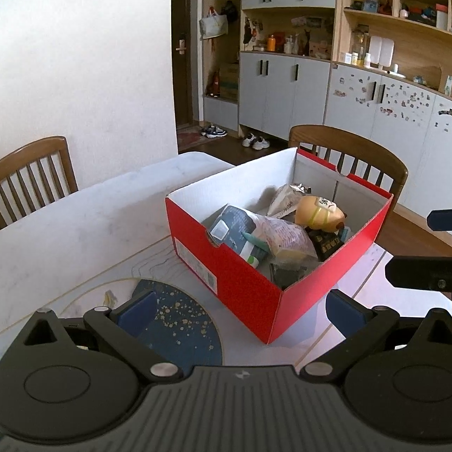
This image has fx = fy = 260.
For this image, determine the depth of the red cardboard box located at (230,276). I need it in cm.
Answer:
29 centimetres.
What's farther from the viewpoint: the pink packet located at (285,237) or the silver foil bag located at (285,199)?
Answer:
The silver foil bag.
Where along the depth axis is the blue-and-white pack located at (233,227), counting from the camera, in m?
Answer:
0.39 metres.
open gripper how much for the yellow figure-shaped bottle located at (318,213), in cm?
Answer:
5 centimetres.
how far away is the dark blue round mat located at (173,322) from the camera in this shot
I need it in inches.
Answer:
13 inches.
